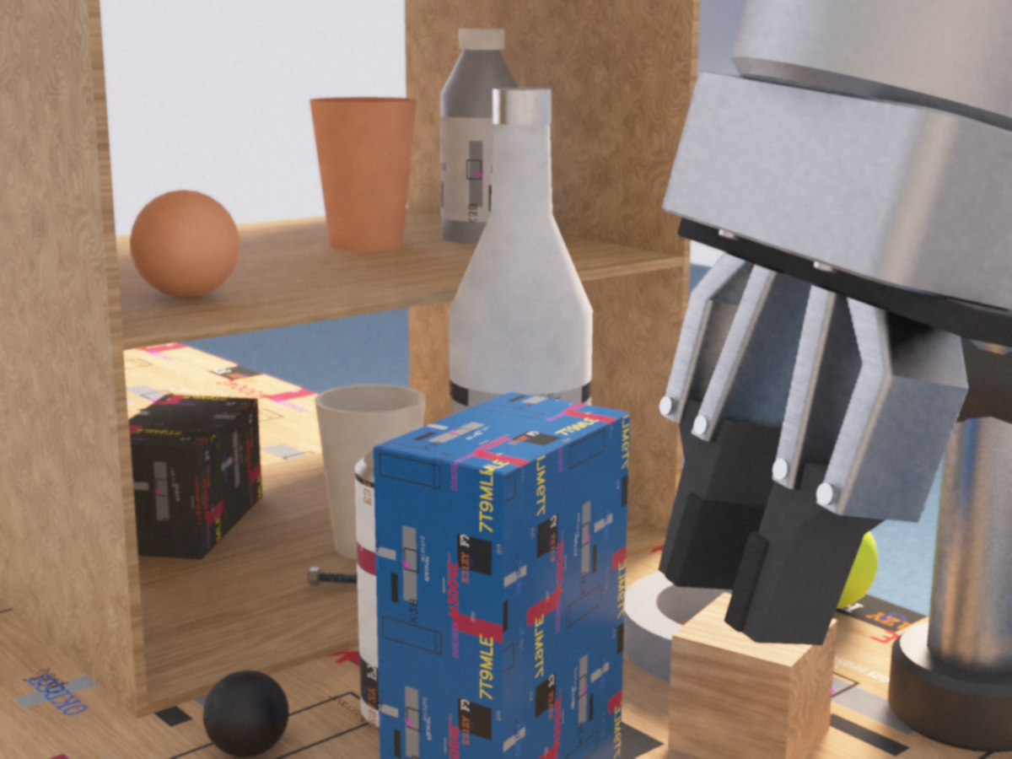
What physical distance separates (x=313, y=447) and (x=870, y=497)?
0.858 metres

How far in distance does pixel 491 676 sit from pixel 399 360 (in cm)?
420.2

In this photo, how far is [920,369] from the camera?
281 mm

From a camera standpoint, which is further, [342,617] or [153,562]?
[153,562]

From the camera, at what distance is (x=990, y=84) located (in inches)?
10.49

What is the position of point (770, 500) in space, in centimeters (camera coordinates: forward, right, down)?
(30.4, 5.9, 2.7)

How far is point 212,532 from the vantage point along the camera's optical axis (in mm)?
876

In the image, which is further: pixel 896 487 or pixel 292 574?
pixel 292 574

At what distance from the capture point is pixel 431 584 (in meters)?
0.544

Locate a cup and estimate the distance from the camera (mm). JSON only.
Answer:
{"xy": [364, 168], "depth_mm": 859}

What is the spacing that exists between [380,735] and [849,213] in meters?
0.377

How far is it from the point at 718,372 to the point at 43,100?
44.1cm

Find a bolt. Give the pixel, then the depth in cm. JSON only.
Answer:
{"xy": [330, 577], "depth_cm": 82.1}

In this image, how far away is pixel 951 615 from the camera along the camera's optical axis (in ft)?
2.148

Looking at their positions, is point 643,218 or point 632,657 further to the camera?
point 643,218

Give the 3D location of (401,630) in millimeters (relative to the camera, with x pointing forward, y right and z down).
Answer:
(558, -42, 102)

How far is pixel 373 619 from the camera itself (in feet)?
2.124

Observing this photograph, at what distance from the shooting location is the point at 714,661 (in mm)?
627

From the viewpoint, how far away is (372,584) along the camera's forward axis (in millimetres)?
643
